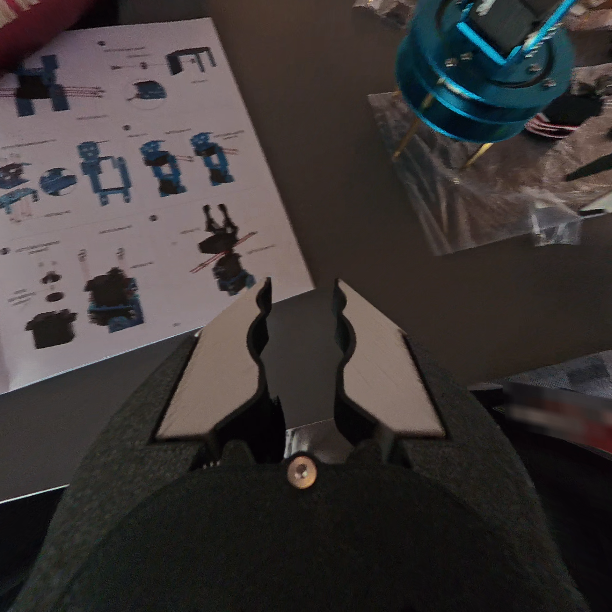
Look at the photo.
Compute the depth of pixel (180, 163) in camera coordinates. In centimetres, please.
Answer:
approx. 21.2 cm
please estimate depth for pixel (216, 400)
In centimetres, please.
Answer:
approx. 7.0 cm
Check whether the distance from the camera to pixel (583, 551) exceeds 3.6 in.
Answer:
yes
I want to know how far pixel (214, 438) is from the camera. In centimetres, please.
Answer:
approx. 6.2 cm
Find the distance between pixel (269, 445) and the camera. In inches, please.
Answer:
approx. 7.1 in
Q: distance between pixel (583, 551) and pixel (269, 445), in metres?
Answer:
approx. 0.224 m
